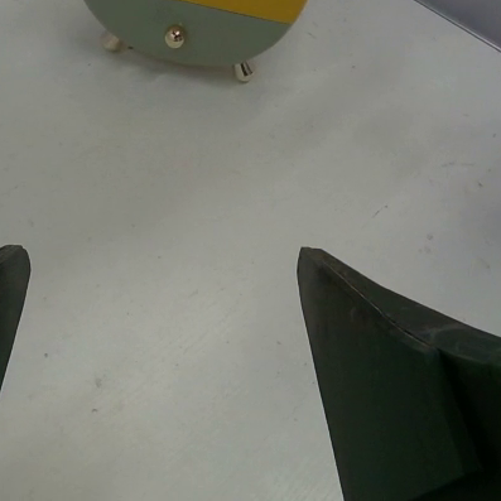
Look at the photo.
Prompt: What about the knob at (176, 34), within 20 cm of the jaw tips?
1) No
2) Yes
Response: 1

